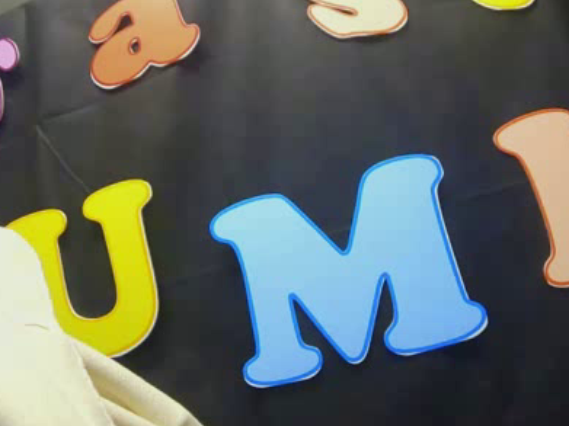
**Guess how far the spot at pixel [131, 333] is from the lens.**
67.7cm

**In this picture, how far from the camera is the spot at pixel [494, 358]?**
61.5cm

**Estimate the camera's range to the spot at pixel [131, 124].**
77.1cm

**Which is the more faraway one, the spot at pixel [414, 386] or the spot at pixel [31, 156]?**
The spot at pixel [31, 156]

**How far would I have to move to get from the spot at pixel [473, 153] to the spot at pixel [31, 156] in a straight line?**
77.3cm

